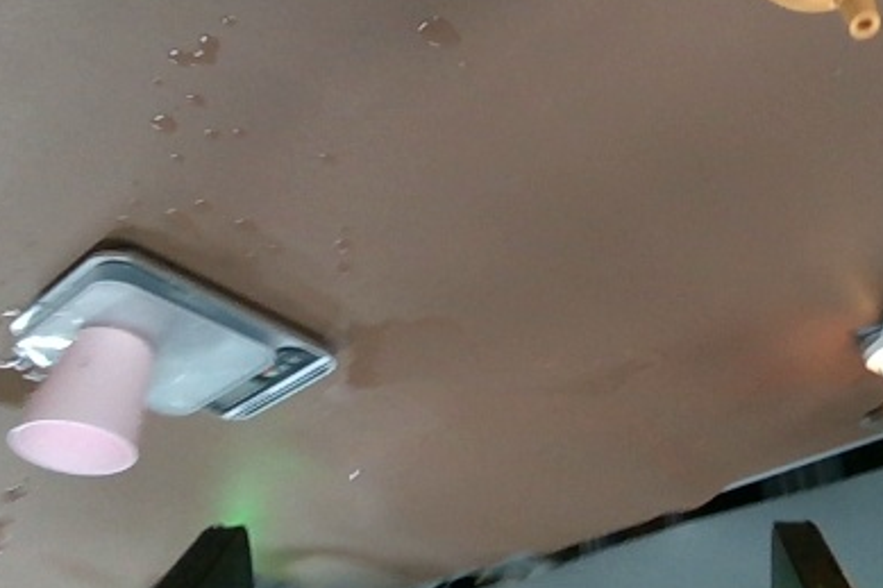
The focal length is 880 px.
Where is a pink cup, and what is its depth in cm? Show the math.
Pixel: (85, 414)
Edges: (68, 473), (92, 328)
Size in pixels = √((92 − 68)² + (473 − 328)²) = 147 px
Actual size ≈ 9.9 cm
Distance from the camera = focal length × actual size ÷ size in pixels = 880 × 9.9 ÷ 147 = 59.3 cm
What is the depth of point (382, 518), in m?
1.01
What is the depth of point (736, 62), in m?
0.51
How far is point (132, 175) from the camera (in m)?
0.57
